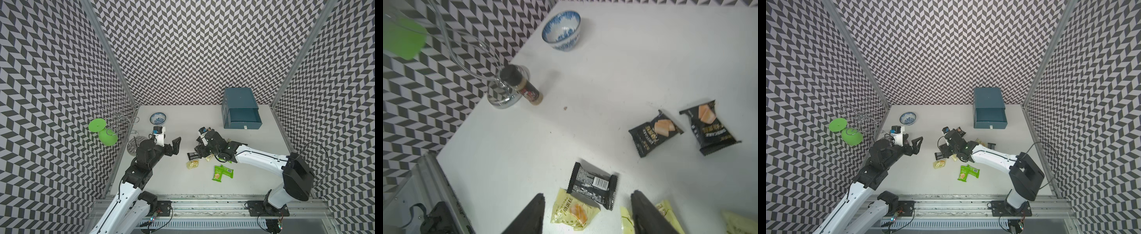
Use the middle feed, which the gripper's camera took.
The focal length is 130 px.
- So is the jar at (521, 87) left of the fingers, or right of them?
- left
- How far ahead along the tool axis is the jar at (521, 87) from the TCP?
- 264 mm
